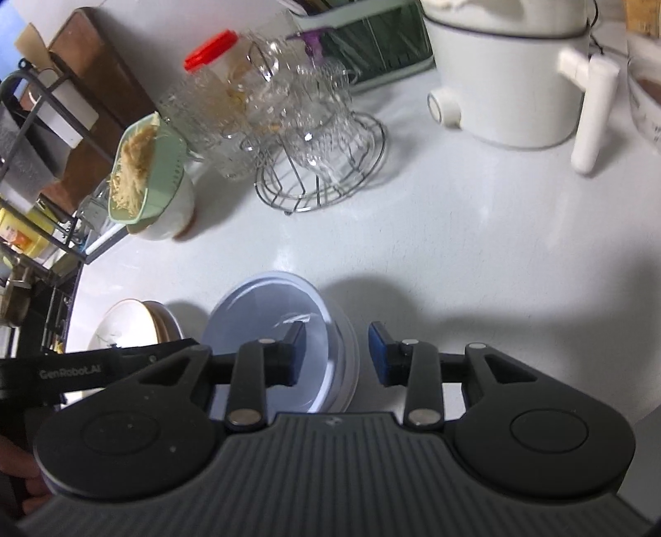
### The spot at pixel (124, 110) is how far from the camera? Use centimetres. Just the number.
37

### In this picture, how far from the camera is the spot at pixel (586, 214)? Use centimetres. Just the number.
20

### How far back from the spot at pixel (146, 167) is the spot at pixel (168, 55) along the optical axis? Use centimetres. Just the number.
10

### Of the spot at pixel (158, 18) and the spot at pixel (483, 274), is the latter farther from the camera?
Nope

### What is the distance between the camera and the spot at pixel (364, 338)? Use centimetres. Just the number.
23

